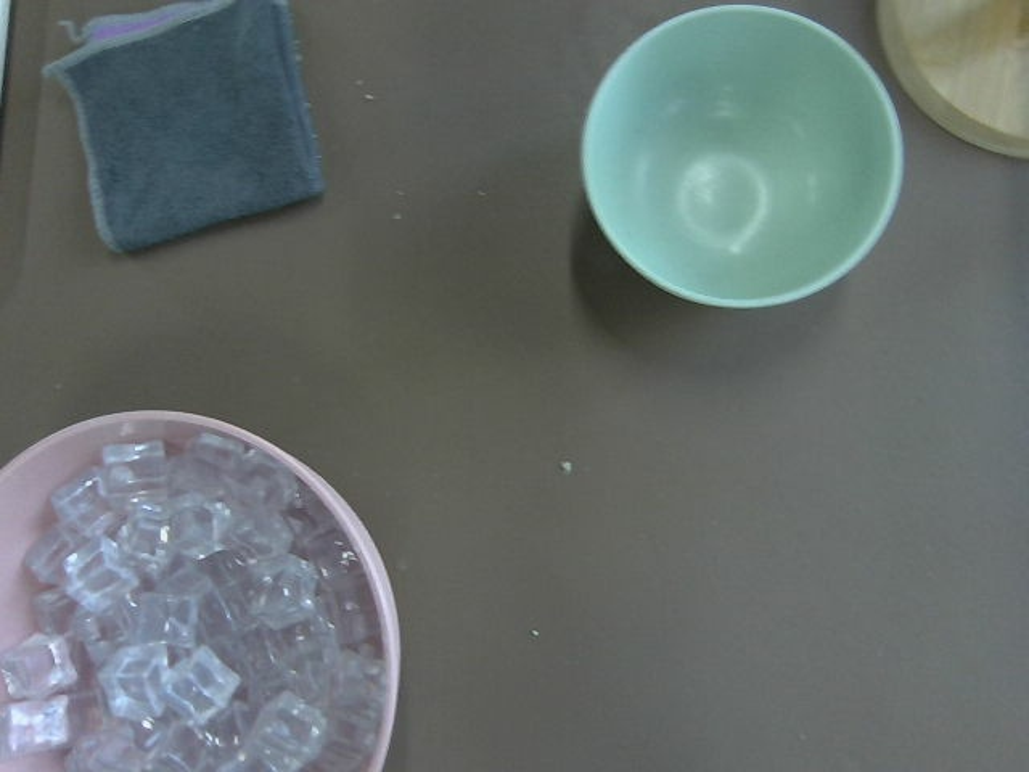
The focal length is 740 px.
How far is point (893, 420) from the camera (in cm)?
35.9
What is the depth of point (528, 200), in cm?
38.8
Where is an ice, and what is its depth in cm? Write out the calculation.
Position in the image: (201, 684)
Edge pixels: (176, 711), (222, 663)
Size in the image = sqrt((222 - 176)^2 + (711 - 663)^2) = 66 px
Actual size ≈ 2.8 cm
Distance from the camera = focal length * actual size / size in the image = 740 * 2.8 / 66 = 31.4 cm
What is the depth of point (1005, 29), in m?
0.363
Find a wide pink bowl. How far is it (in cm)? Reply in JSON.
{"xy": [58, 457], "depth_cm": 30.6}
